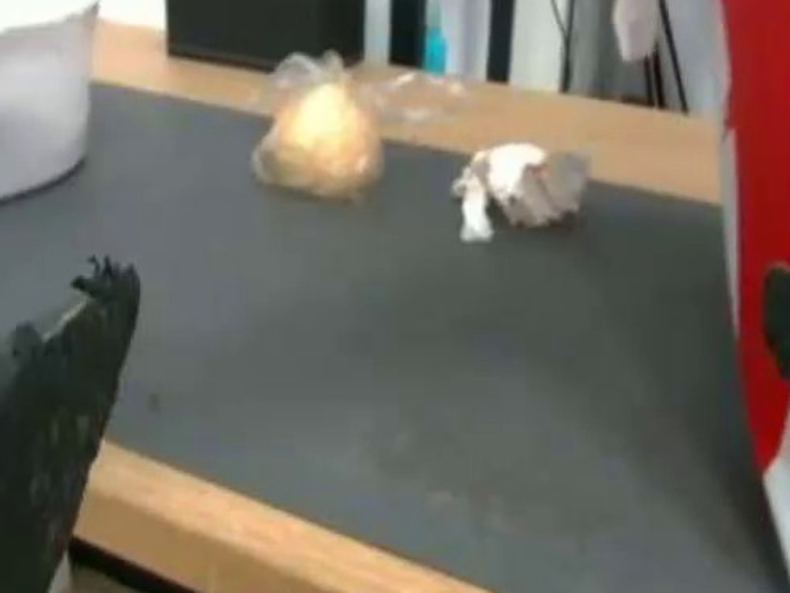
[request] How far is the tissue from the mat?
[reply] approx. 171 millimeters
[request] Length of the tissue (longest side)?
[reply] approx. 85 millimeters
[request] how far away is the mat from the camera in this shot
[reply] approx. 385 millimeters
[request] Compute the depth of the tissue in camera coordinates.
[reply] approx. 498 millimeters
